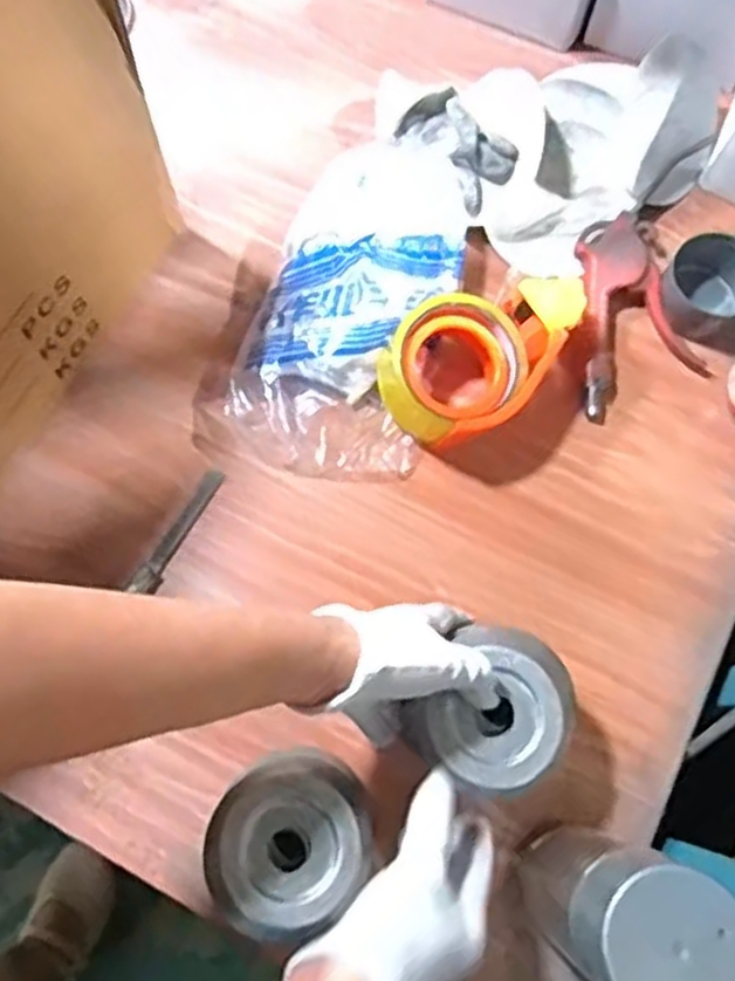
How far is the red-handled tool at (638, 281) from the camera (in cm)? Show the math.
Edge pixels: (629, 213), (698, 376)
True size across the view ≈ 12.9 cm
Size in the image = sqrt((698 - 629)^2 + (376 - 213)^2) = 177 px
Focal length ≈ 900 px
Distance = focal length * true size / size in the image = 900 * 12.9 / 177 = 65.6 cm
